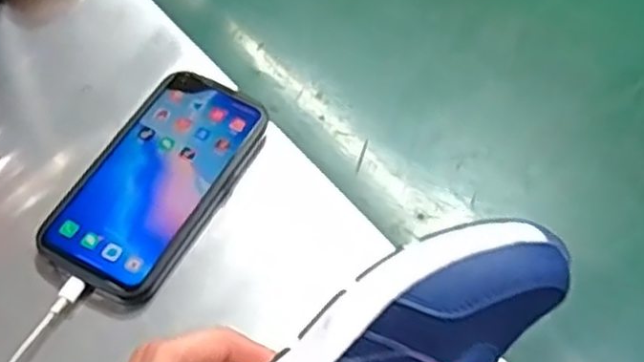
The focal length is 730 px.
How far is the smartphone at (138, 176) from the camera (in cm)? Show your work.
Opposite edges: (233, 90), (85, 286)
Real size parallel to the image plane ≈ 15.8 cm
Size in pixels = √((233 − 85)² + (286 − 90)²) = 246 px
Distance = focal length × real size / size in pixels = 730 × 15.8 / 246 = 46.9 cm
